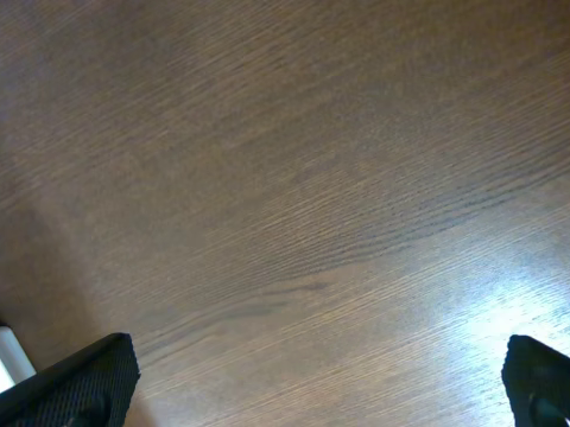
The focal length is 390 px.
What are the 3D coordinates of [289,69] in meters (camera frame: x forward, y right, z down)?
(0.295, 0.004, -0.110)

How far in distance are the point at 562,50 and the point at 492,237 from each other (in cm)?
14.9

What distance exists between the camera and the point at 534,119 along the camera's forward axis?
0.28m

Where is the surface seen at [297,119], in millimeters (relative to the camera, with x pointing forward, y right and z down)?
(299, 10, -73)

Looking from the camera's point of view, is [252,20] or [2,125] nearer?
[252,20]

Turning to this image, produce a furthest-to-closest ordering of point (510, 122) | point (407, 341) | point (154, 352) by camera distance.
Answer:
1. point (154, 352)
2. point (407, 341)
3. point (510, 122)

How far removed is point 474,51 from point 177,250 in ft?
0.92

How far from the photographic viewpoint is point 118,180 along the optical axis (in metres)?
0.32

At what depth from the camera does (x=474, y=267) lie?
0.30 meters

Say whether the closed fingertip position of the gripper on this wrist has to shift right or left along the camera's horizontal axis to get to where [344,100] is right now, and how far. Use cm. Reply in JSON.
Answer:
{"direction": "right", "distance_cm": 3.9}

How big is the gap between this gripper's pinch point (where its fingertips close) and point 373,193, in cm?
22.1

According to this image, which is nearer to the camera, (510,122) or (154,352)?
(510,122)

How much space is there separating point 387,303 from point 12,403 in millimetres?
282

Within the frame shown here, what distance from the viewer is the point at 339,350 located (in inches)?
12.73

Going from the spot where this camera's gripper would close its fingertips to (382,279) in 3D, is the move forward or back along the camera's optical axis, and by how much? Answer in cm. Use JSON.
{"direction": "forward", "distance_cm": 21.5}

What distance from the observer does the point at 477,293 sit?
30.2 centimetres

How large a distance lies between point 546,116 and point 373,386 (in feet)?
0.85

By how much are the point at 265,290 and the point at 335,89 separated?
0.17m

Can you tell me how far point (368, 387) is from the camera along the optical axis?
32.5cm

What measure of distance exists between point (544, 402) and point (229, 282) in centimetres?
27.1

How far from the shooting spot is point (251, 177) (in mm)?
310

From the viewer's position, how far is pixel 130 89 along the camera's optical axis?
312mm

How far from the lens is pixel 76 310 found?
1.137ft

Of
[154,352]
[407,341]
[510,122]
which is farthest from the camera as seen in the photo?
[154,352]

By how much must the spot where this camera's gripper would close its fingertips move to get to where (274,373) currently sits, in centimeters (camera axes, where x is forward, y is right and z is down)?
(23.9, -1.6, 10.3)

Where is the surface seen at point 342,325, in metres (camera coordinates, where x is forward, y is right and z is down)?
(0.320, 0.049, 0.094)

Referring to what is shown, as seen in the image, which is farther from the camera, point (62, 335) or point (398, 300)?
point (62, 335)
